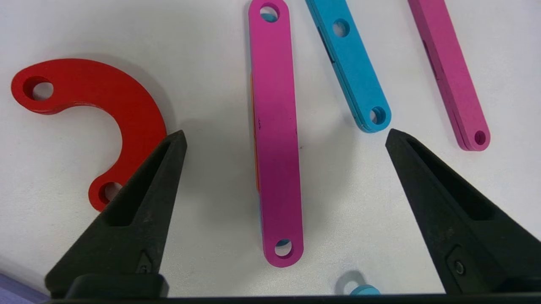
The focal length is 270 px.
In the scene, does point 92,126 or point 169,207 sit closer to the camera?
point 169,207

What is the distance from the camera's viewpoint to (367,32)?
153 millimetres

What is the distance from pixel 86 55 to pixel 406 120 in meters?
0.167

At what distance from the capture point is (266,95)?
0.128 meters

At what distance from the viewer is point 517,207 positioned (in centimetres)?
18.0

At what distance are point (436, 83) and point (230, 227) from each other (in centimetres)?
14.8

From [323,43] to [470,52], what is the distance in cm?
10.3

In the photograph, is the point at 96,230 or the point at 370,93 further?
the point at 370,93

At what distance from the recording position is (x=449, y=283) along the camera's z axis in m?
0.083

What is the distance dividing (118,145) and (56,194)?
0.105 feet

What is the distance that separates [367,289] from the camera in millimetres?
140

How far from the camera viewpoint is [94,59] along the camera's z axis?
119 mm

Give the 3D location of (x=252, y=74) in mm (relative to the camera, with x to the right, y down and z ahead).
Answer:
(-7, -35, 128)

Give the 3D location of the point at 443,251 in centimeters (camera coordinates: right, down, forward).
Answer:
(5.5, 3.2, 8.5)

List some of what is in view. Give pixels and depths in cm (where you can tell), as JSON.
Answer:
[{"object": "pink strip", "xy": [277, 127], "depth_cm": 12.9}, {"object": "red half-ring", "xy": [127, 109]}, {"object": "light-blue strip", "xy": [353, 67], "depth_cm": 14.2}]

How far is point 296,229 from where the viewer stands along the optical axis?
0.430ft

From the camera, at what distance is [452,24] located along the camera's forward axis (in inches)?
6.25

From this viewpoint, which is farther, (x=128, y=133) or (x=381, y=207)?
(x=381, y=207)
